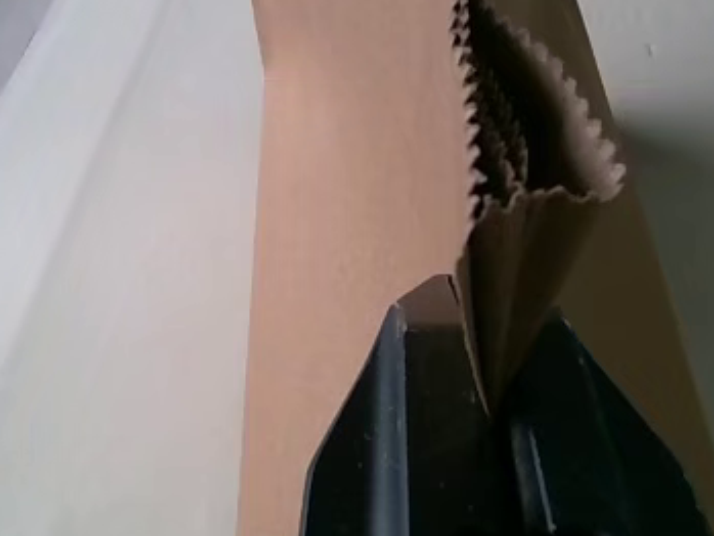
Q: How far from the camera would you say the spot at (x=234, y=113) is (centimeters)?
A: Roughly 30.8 cm
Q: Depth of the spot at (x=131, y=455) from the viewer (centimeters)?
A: Roughly 21.3 cm
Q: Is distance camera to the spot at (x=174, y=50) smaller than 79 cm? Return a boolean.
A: True
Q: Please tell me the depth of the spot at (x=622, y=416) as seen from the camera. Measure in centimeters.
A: Roughly 6.6 cm
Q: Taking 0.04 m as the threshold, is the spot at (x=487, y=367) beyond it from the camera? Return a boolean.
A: True
